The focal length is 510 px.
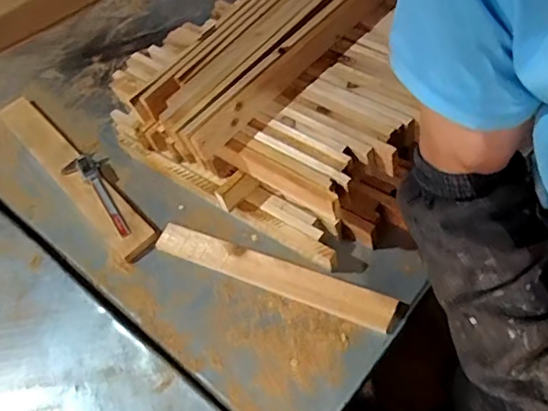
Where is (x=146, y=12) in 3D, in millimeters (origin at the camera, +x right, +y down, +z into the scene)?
(-315, -476, 1270)

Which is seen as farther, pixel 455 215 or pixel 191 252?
pixel 191 252

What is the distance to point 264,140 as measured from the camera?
755 millimetres

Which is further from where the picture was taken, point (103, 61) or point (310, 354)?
point (103, 61)

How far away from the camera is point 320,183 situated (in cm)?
69.2

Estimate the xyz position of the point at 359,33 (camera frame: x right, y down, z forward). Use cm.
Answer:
(14.5, -29.2, 87.2)

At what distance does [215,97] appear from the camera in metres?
0.76

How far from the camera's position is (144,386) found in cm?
71.2

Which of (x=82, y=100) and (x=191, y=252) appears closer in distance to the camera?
(x=191, y=252)

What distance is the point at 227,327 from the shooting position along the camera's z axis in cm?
74.7

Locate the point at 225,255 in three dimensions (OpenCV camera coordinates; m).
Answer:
(-0.076, 0.078, 0.807)

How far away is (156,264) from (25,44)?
83.7cm

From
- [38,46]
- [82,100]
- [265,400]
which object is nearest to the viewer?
[265,400]

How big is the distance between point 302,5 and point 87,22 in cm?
72.8

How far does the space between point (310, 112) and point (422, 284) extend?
11.75 inches

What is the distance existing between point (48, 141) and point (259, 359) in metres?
0.65

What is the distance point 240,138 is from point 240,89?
71 millimetres

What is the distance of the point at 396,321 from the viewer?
702mm

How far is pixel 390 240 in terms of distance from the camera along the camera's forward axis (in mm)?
778

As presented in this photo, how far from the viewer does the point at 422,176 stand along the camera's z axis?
43.8 cm

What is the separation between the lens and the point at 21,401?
0.74 m

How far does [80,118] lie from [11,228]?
29.7 centimetres

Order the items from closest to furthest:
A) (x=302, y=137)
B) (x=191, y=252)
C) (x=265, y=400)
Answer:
(x=265, y=400) → (x=302, y=137) → (x=191, y=252)
